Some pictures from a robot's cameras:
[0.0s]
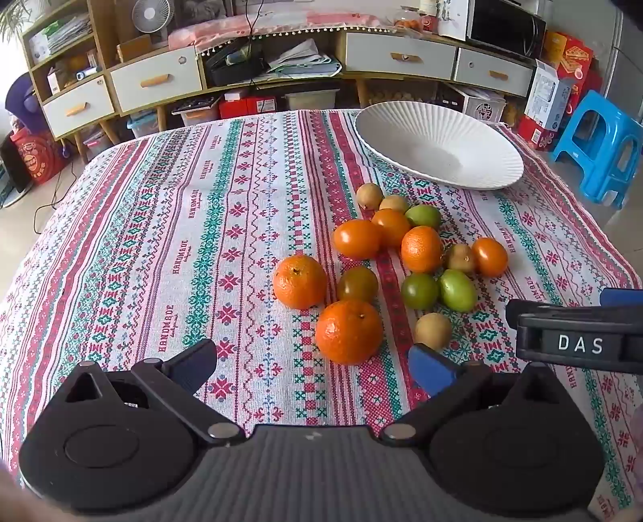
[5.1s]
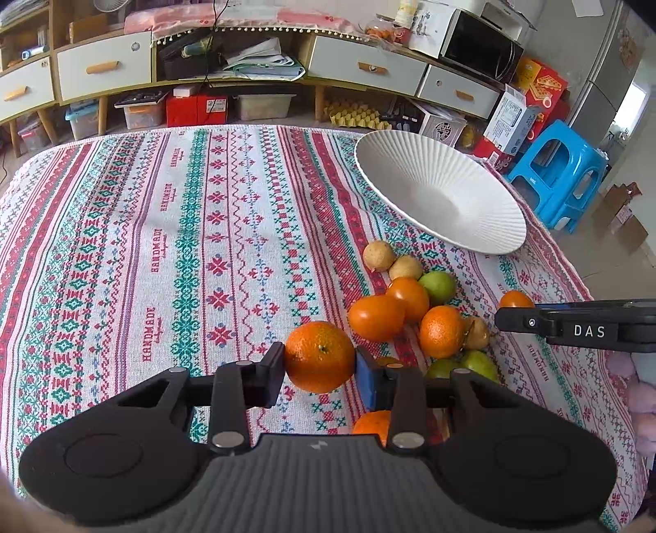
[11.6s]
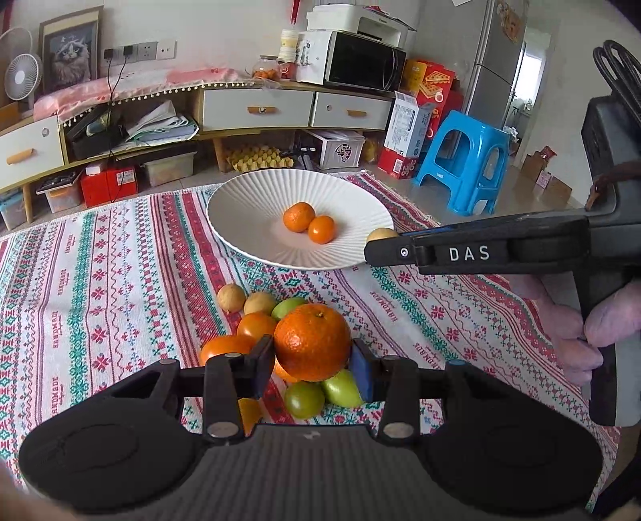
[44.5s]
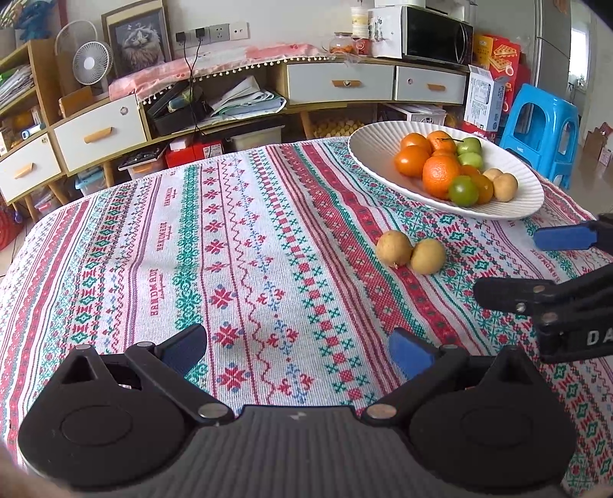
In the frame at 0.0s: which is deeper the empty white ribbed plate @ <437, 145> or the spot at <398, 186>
Between the empty white ribbed plate @ <437, 145> and the spot at <398, 186>, the object deeper in the scene is the empty white ribbed plate @ <437, 145>.
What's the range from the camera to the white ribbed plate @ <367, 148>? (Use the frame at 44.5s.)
From the lens, the white ribbed plate @ <367, 148> is about 27.6 cm away.
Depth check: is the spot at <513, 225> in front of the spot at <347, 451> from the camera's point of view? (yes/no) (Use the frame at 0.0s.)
no
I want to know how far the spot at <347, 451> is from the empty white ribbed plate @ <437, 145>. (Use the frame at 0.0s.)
The empty white ribbed plate @ <437, 145> lies at a distance from the spot at <347, 451> of about 39.8 cm.
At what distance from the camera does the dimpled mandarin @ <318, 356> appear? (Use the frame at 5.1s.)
From the lens, the dimpled mandarin @ <318, 356> is about 13.5 cm away.
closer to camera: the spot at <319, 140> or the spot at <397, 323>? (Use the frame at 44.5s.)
Of the spot at <319, 140> and the spot at <397, 323>, the one in front from the camera's view is the spot at <397, 323>.
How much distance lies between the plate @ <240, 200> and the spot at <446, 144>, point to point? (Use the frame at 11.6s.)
Measured in 3D, the distance from the plate @ <240, 200> to the spot at <446, 144> is 141.9 cm.
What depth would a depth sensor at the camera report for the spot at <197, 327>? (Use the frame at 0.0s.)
The spot at <197, 327> sits 20.8 cm from the camera.
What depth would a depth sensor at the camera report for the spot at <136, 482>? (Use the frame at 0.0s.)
The distance from the camera to the spot at <136, 482> comes out to 3.8 cm.
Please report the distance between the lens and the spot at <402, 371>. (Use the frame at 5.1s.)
Seen from the camera, the spot at <402, 371> lies at a depth of 9.8 cm.
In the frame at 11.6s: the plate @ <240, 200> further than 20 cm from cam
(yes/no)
yes
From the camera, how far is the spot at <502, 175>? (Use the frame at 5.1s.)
The estimated depth of the spot at <502, 175> from the camera is 131.2 cm.
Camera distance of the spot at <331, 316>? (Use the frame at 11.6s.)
Looking through the camera, the spot at <331, 316> is about 14.6 cm away.
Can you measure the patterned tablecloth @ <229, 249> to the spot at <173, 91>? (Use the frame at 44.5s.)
The 3D distance between the patterned tablecloth @ <229, 249> and the spot at <173, 91> comes to 90.0 cm.
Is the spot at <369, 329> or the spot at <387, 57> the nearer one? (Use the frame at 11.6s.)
In the comparison between the spot at <369, 329> and the spot at <387, 57>, the closer to the camera is the spot at <369, 329>.
